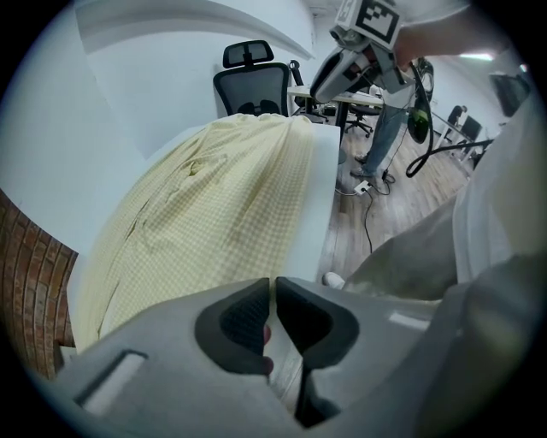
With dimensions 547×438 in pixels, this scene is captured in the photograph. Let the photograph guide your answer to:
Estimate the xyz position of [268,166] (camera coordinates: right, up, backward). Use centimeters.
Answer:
(-0.6, 7.6, -19.1)

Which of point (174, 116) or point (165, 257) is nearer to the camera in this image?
point (165, 257)

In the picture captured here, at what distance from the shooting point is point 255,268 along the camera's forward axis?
0.379 feet

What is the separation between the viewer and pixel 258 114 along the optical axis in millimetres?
797

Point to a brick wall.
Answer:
(34, 291)

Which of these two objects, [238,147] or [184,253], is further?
[238,147]

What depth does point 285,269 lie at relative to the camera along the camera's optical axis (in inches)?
4.50

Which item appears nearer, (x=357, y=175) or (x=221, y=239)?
(x=221, y=239)

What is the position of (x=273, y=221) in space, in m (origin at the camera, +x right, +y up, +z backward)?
(0.000, -0.006, -0.142)

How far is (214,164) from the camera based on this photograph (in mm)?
203

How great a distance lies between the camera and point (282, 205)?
152 millimetres

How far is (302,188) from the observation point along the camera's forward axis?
6.50 inches

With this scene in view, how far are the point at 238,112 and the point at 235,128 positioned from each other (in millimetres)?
741

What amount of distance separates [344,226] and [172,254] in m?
1.06

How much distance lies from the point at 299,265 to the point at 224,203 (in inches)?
4.58

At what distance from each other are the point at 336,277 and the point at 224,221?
0.79 metres

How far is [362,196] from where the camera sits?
3.459ft

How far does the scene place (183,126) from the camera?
22.64 inches
